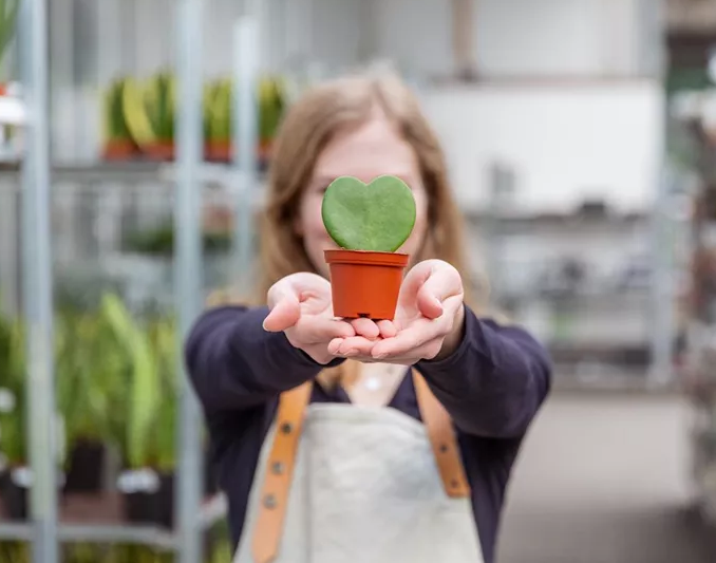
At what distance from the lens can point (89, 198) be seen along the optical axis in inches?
173

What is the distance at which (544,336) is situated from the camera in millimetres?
8663

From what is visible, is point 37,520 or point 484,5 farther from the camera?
point 484,5

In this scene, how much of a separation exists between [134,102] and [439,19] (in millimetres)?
6600

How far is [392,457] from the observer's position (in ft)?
3.99

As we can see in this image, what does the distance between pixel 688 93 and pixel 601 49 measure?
1.48m

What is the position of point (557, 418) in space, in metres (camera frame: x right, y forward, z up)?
(1.41, 6.98, -0.97)

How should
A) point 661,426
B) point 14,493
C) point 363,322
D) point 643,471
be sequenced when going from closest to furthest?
point 363,322, point 14,493, point 643,471, point 661,426

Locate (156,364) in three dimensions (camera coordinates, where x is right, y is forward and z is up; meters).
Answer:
(-0.51, 2.51, -0.21)

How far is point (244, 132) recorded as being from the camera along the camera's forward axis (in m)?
2.91

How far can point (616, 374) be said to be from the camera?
857 centimetres

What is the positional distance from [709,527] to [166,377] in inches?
114

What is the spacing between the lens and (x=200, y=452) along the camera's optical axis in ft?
8.39

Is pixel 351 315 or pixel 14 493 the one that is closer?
pixel 351 315

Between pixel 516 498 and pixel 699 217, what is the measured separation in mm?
1608

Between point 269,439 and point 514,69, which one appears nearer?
point 269,439

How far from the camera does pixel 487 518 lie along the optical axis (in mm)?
1249

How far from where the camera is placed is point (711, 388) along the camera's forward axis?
4350mm

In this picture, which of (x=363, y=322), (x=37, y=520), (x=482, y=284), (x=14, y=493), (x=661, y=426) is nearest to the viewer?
(x=363, y=322)

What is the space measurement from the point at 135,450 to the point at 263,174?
45.8 inches

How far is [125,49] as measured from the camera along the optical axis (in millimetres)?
5278

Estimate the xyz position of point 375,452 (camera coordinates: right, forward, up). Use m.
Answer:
(0.02, 1.22, -0.21)

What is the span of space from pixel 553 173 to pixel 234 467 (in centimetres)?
800
